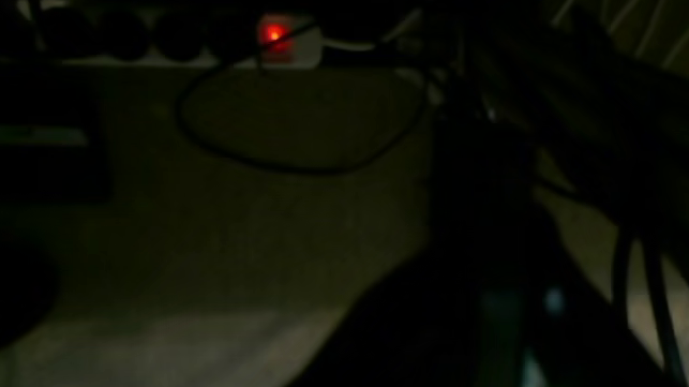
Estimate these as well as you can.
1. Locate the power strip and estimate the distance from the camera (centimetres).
[111, 43], 54.3 centimetres
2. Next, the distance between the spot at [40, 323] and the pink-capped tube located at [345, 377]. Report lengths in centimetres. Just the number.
not in the image
